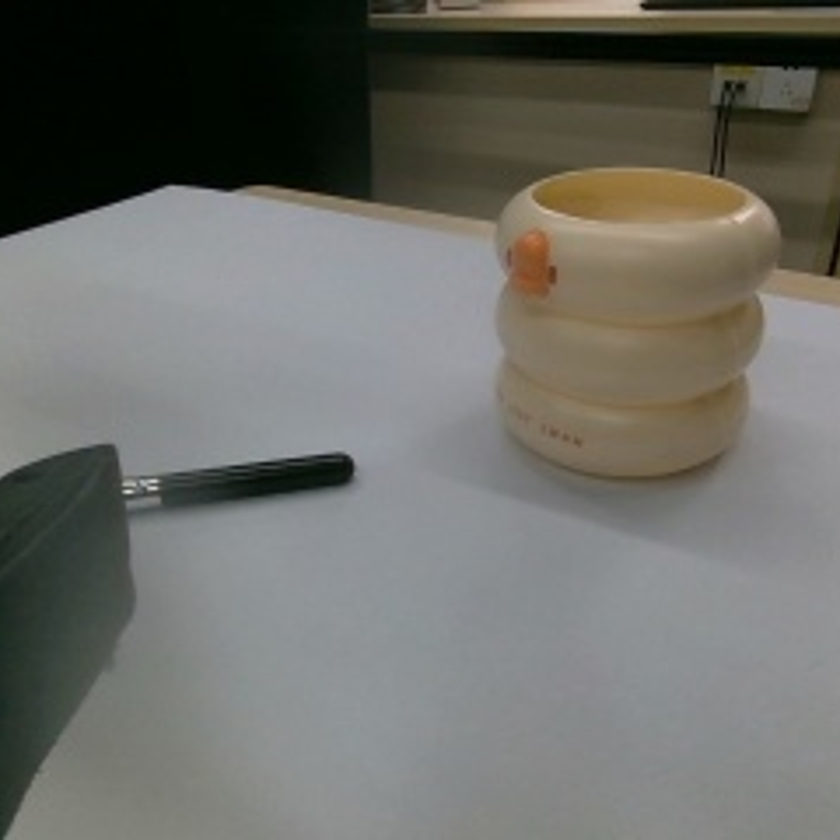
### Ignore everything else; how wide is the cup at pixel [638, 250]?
0.09 m

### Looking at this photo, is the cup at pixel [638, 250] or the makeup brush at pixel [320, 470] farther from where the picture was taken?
The makeup brush

